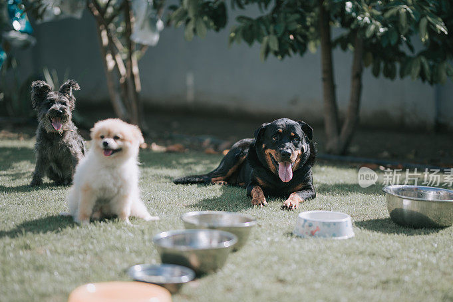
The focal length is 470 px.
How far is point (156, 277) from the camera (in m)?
2.711
